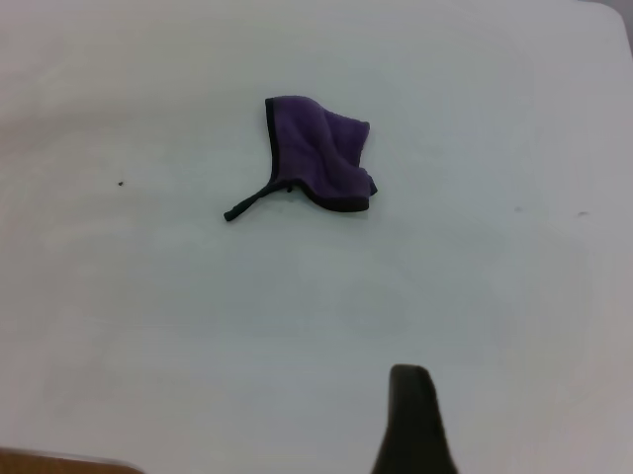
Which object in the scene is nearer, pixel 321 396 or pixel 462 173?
pixel 321 396

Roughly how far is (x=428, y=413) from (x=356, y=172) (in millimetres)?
461

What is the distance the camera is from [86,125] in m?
0.597

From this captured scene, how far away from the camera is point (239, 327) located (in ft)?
1.616

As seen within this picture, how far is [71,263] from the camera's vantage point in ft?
1.701

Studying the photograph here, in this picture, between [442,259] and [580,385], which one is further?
[442,259]

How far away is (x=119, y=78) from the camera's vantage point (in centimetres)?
63.1

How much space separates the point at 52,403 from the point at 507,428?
0.344 meters

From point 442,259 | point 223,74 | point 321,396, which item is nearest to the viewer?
point 321,396

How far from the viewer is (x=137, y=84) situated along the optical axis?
2.060ft

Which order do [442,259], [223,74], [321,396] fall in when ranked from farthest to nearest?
[223,74]
[442,259]
[321,396]

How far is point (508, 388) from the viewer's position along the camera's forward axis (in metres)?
0.474

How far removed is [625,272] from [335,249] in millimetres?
254

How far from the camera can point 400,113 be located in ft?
2.034

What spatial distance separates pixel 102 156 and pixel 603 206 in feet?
1.559

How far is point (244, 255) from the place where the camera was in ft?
1.731

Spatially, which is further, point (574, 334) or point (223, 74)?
point (223, 74)

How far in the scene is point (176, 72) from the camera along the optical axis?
63.8cm

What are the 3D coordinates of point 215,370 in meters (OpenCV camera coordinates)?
(-0.075, 0.101, 0.474)

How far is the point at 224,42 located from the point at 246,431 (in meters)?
0.421

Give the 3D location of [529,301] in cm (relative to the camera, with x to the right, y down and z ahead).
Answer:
(18.5, 5.1, 51.4)

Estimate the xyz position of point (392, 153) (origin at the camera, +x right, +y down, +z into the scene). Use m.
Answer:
(0.080, -0.088, 0.593)

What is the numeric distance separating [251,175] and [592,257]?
318mm
